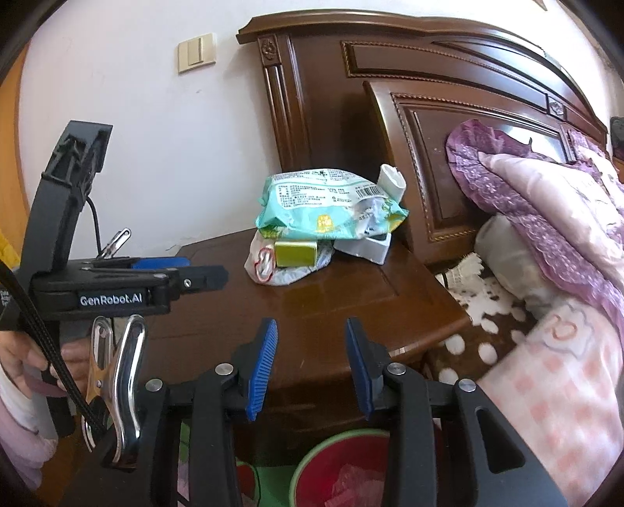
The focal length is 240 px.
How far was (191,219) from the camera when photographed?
51.0cm

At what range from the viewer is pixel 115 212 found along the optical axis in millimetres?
458

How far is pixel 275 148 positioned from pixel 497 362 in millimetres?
537

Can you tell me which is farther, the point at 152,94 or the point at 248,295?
the point at 152,94

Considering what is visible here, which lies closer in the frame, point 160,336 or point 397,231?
point 160,336

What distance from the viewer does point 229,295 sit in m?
0.31

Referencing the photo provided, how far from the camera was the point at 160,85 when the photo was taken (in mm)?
339

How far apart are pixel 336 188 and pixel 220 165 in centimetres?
28.5

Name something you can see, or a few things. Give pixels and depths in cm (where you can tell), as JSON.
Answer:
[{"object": "pink checked quilt", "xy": [566, 371]}, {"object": "white box", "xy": [367, 248], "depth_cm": 31.4}, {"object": "light switch", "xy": [197, 53]}]

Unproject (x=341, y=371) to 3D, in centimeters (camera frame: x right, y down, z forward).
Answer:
(2.5, 9.5, 19.2)

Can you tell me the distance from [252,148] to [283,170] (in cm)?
8.9

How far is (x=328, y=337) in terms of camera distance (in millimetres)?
226

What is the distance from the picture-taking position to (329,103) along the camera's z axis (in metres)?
0.40

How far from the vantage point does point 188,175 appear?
459 mm

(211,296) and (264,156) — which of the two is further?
(264,156)

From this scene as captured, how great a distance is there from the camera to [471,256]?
0.31m

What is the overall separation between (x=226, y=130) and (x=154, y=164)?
0.19 m

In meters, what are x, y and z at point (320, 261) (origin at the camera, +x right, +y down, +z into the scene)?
(0.010, 0.000, 0.324)
